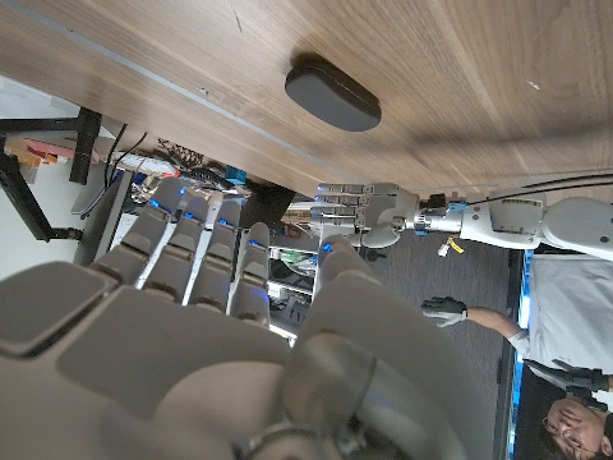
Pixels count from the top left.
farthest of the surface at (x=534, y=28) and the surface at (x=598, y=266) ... surface at (x=598, y=266)
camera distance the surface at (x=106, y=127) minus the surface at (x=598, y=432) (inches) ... -16.8
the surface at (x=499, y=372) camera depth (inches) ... 70.7
